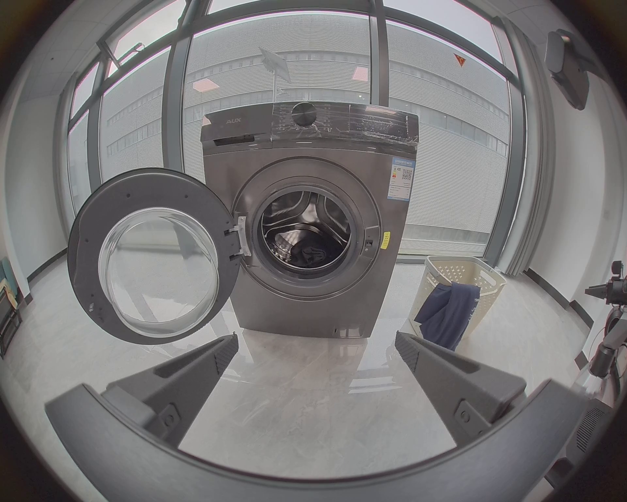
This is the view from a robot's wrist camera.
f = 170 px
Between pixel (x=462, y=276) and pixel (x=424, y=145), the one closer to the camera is pixel (x=462, y=276).
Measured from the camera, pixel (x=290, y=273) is 22.8 in away.
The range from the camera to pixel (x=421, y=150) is 39.7 in.
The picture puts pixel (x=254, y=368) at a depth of 21.7 in.
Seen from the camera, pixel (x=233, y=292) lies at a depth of 23.8 in.
